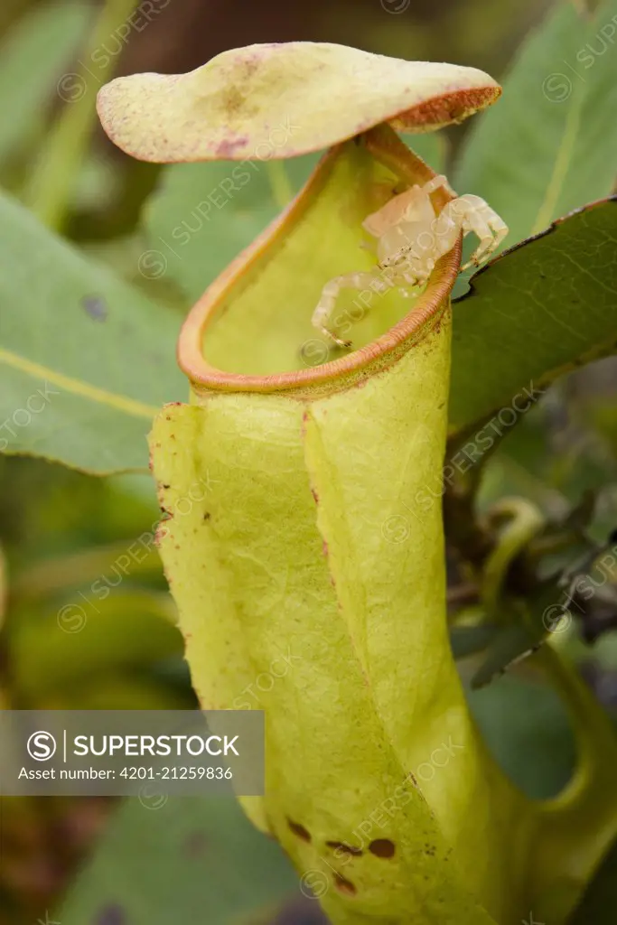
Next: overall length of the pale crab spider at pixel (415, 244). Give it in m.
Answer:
approx. 0.017 m
